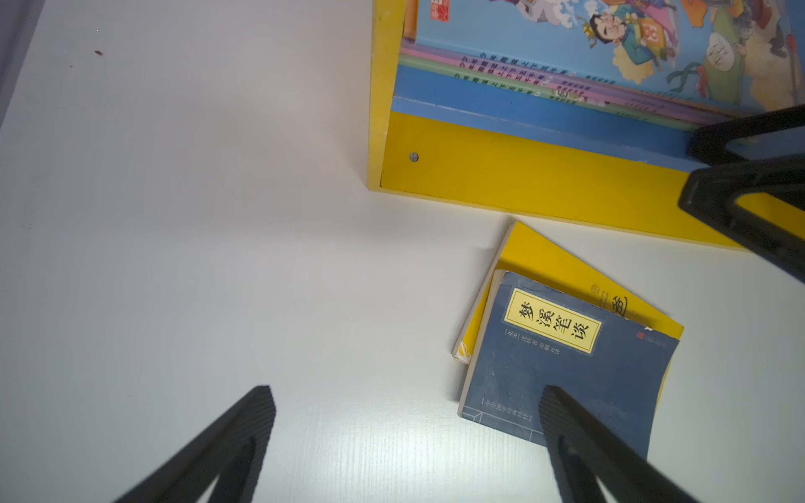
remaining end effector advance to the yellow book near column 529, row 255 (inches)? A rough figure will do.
8 inches

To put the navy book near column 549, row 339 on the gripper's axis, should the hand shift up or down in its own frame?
down

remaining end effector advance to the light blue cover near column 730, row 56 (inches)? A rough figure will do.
5 inches

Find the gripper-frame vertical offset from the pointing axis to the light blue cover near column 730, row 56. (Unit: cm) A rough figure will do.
up 10 centimetres

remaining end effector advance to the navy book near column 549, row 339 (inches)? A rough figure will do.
5 inches

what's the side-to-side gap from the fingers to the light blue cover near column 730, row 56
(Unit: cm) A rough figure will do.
right 18 centimetres

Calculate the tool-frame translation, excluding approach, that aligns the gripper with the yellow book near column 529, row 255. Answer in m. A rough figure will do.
right 0.13 metres, down 0.05 metres

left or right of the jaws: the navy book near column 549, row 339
right

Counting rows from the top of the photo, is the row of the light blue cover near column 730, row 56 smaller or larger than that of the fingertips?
smaller

